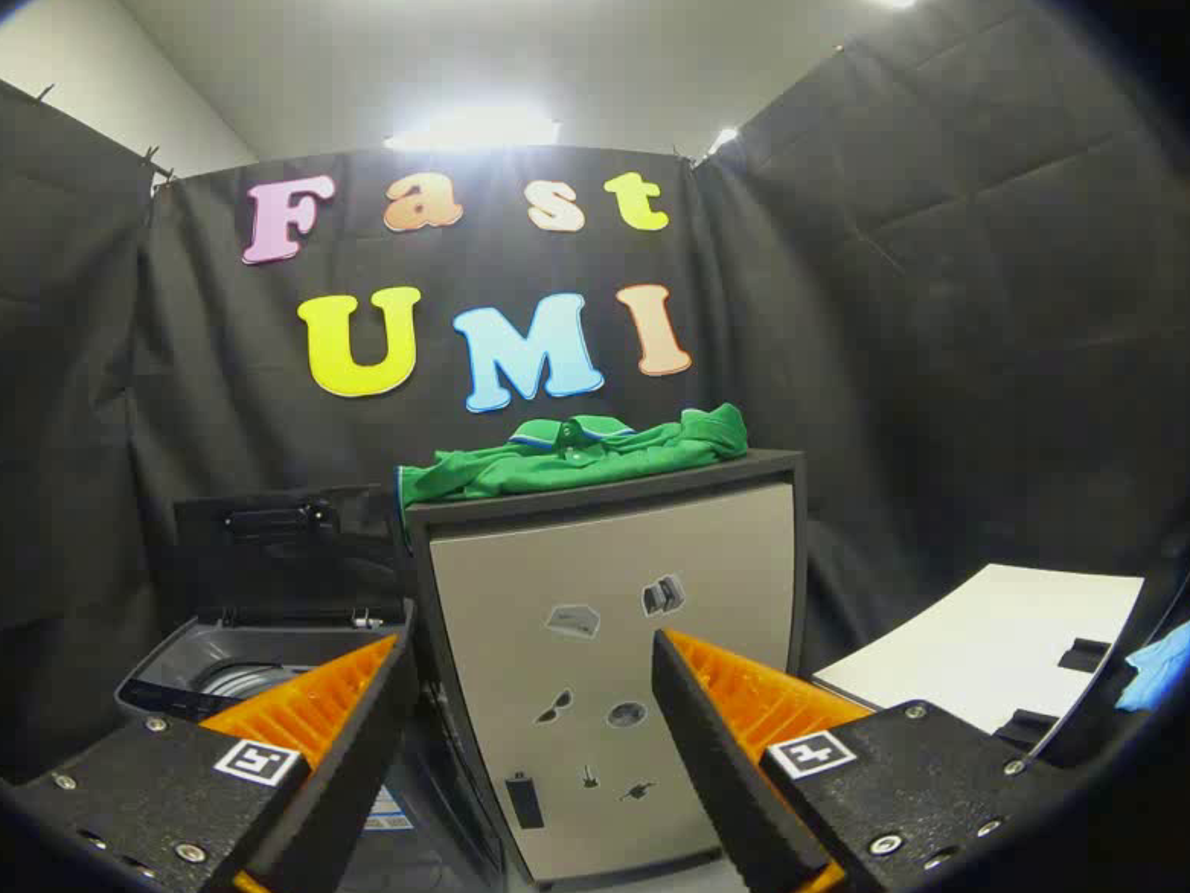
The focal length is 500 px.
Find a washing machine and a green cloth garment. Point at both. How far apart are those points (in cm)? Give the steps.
Washing machine: pixel (293, 558), depth ≈ 67.6 cm
Green cloth garment: pixel (489, 470), depth ≈ 46.4 cm
Offset in the image plane ≈ 37.7 cm
Depth offset = 67.6 - 46.4 = 21.2 cm
Total distance = √(offset in the image plane² + depth offset²) = √(37.7² + 21.2²) = 43.3 cm
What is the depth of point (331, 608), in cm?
68.9
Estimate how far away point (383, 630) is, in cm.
65.3
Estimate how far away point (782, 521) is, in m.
0.468
